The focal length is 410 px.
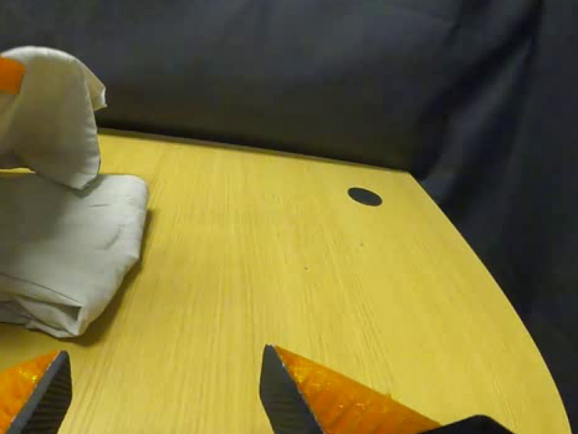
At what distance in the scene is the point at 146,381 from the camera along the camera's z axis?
25.2cm

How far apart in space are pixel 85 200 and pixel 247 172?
275 millimetres

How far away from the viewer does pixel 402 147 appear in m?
0.69

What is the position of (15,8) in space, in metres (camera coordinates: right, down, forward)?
(-0.396, -0.374, 0.426)

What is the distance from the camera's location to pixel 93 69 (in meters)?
0.52

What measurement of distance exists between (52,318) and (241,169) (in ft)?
1.31

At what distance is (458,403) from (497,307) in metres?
0.17

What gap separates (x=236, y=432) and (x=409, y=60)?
0.60 metres

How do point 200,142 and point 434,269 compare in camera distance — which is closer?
point 434,269

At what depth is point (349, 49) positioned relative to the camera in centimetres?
57.0

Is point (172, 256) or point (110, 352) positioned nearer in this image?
point (110, 352)

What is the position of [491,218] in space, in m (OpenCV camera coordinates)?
(0.413, 0.009, 0.727)

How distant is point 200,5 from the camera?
1.631 feet

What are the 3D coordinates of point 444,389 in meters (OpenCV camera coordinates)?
(0.148, 0.167, 0.303)

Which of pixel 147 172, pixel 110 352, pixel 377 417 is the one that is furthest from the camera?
pixel 147 172

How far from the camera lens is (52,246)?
0.980ft

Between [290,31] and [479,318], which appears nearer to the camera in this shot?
[479,318]

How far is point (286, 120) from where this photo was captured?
25.00 inches

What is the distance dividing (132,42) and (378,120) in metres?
0.42

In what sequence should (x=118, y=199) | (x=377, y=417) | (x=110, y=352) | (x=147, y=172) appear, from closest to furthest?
1. (x=377, y=417)
2. (x=110, y=352)
3. (x=118, y=199)
4. (x=147, y=172)

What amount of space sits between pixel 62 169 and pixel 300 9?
429 millimetres

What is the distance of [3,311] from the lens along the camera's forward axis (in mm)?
250

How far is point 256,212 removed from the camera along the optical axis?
500 mm
